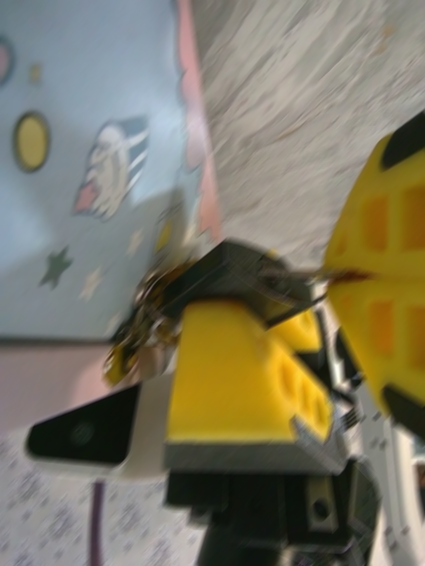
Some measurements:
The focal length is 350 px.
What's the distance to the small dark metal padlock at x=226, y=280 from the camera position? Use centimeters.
9.1 cm
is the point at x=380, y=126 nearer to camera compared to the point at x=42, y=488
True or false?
true
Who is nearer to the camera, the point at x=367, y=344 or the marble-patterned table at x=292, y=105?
the point at x=367, y=344
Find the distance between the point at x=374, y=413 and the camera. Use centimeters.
39.0 cm
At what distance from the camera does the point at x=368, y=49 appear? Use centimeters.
12.5 cm
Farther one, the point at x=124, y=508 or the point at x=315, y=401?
the point at x=124, y=508
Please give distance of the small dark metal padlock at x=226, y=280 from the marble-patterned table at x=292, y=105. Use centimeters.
10.7 cm
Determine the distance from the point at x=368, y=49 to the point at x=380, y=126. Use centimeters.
5.2 cm
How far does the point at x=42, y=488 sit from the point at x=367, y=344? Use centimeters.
71.5 cm
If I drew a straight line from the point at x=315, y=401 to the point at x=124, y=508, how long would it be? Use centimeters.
66.3 cm
